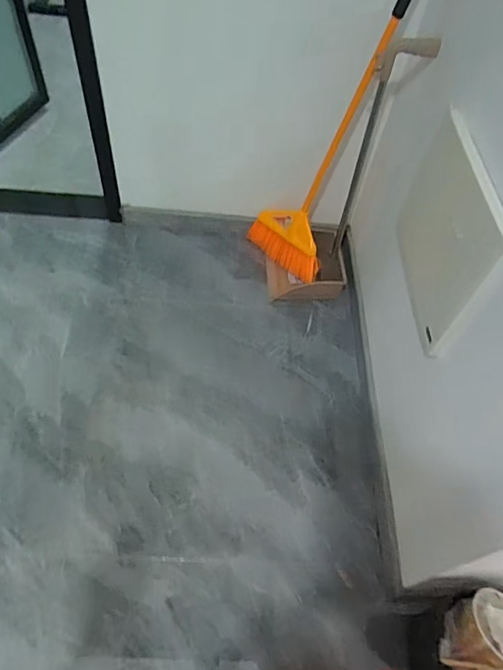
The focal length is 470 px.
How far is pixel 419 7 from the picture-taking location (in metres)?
1.222

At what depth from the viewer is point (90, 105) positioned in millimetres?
1444

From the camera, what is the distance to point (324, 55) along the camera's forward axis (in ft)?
4.976

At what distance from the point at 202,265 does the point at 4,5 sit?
4.272 ft

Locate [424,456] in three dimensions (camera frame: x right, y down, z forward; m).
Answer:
(0.379, 0.266, 1.034)

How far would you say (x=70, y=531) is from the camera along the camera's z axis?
1.161 meters

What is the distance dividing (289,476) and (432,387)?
1.549 ft

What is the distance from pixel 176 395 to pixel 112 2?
1234 millimetres

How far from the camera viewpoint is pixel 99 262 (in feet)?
5.437

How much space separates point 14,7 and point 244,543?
2.174m

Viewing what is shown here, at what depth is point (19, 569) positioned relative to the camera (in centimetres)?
111.3

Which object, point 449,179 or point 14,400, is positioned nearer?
point 449,179

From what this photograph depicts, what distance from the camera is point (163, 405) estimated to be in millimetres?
1375

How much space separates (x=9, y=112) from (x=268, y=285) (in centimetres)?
138.4

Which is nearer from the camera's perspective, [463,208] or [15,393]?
[463,208]

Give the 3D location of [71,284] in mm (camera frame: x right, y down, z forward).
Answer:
(-609, -172, 1598)

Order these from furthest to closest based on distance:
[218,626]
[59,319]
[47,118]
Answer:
1. [47,118]
2. [59,319]
3. [218,626]

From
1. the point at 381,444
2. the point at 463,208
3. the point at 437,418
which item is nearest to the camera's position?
the point at 463,208

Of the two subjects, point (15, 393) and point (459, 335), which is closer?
point (459, 335)

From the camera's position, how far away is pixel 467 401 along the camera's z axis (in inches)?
35.04

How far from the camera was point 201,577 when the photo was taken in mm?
1135

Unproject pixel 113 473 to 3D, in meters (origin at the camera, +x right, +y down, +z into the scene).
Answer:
(-0.363, 0.365, 1.248)

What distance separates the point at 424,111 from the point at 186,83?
0.868m
